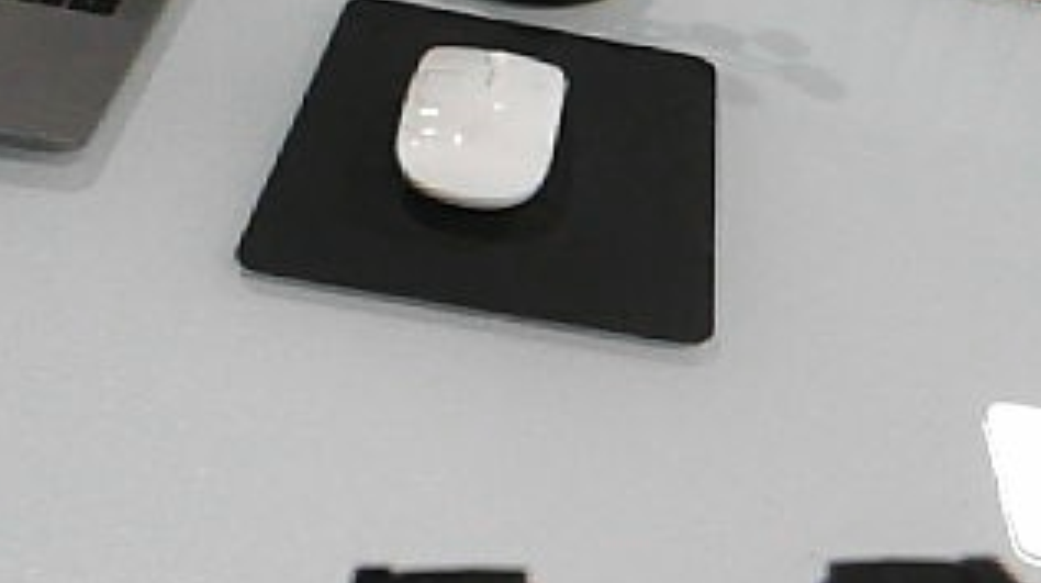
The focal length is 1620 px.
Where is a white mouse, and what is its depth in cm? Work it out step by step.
Position in the image: (479, 120)
Edges: (404, 113), (556, 143)
Size in pixels = √((556 − 404)² + (143 − 113)²) = 155 px
Real size ≈ 5.7 cm
Depth = focal length × real size ÷ size in pixels = 1620 × 5.7 ÷ 155 = 59.6 cm
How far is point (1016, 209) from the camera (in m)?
0.67
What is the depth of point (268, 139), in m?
0.61
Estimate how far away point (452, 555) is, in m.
0.46
